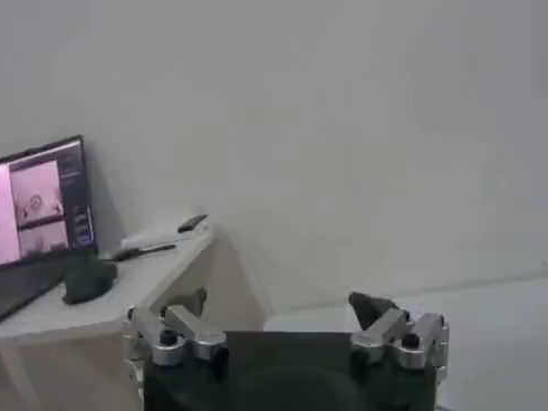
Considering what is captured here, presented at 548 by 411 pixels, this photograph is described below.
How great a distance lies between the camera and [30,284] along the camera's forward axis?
2.043ft

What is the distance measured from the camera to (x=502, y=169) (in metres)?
0.62

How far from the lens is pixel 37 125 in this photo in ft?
2.63

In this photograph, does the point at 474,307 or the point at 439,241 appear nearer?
the point at 474,307

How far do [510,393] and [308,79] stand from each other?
1.775 feet

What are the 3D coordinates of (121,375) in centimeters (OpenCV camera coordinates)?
(-39.0, 43.3, 91.8)

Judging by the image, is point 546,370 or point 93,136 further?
point 93,136

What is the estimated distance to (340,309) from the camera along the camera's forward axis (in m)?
0.71

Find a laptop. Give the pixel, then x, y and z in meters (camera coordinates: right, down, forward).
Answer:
(23, 211), at (-0.554, 0.014, 0.792)

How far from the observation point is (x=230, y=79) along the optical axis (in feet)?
2.26

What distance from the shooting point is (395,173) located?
66.2 centimetres

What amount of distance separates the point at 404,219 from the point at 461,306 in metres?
0.17

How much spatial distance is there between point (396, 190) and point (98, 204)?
62.8cm

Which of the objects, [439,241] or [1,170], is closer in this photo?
[439,241]

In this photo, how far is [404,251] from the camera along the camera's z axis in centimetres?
68.8

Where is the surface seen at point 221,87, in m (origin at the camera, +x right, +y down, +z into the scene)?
(-0.100, -0.223, 0.695)

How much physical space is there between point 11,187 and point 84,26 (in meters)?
0.39

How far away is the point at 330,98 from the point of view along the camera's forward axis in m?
0.66
